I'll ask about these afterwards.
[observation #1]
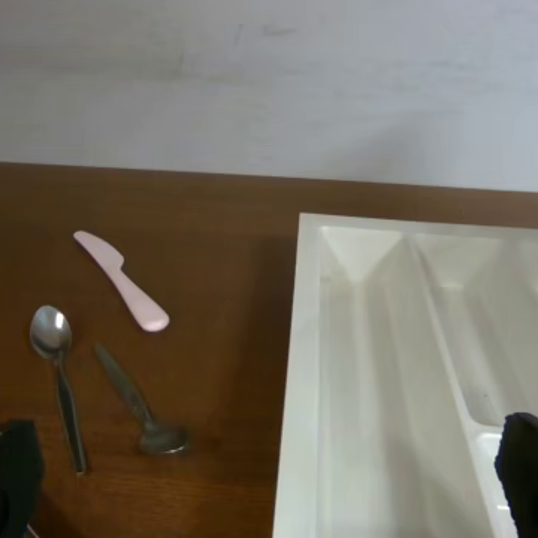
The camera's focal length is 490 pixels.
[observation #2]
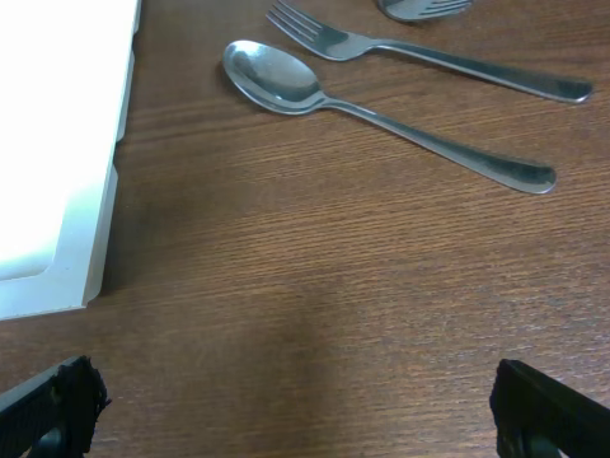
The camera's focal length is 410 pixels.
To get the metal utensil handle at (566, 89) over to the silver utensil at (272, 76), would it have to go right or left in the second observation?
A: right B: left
B
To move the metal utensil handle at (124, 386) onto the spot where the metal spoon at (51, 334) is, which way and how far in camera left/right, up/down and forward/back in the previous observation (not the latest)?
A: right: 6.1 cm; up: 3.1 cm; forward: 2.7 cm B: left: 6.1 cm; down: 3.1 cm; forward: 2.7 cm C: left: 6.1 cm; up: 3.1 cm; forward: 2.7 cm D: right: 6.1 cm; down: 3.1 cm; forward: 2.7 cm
C
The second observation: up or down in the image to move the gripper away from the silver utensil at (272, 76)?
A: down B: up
A
